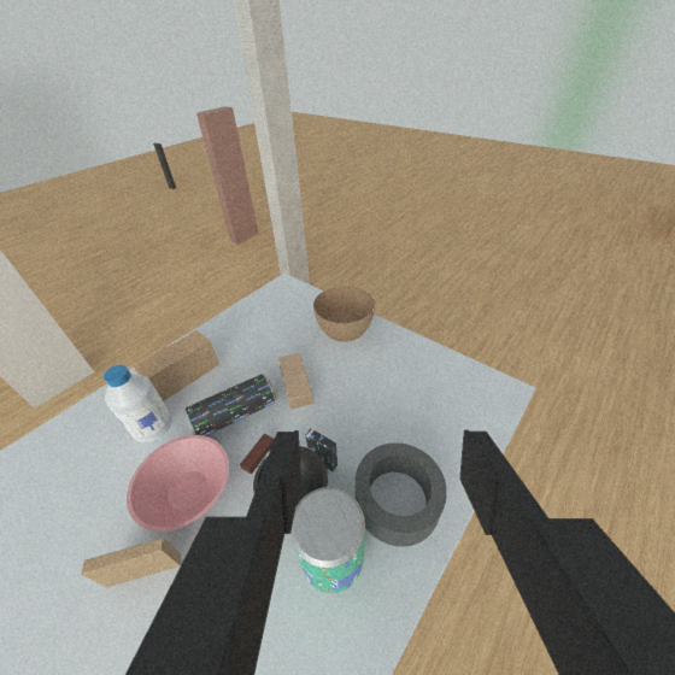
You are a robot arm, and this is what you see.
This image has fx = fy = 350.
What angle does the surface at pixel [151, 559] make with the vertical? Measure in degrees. approximately 1°
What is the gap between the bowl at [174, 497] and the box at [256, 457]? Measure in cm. approximately 2.3 centimeters
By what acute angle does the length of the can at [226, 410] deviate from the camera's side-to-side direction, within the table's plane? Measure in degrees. approximately 31°
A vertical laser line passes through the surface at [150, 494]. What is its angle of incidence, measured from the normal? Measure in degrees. approximately 46°
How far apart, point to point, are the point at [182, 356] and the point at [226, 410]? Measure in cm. approximately 13.6 centimeters
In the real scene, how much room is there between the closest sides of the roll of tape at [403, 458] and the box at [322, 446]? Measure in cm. approximately 3.7 centimeters
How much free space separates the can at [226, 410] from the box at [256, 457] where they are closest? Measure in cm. approximately 4.1 centimeters
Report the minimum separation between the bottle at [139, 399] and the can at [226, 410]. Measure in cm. approximately 3.2 centimeters
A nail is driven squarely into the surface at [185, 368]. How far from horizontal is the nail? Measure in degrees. approximately 0°
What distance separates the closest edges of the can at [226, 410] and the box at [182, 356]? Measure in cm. approximately 7.3 centimeters
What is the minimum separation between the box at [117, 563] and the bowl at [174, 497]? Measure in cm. approximately 1.4 centimeters
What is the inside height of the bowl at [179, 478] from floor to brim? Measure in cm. approximately 3.5 centimeters
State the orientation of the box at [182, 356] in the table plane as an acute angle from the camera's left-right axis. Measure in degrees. approximately 47°
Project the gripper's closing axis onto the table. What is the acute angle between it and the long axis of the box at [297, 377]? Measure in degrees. approximately 72°
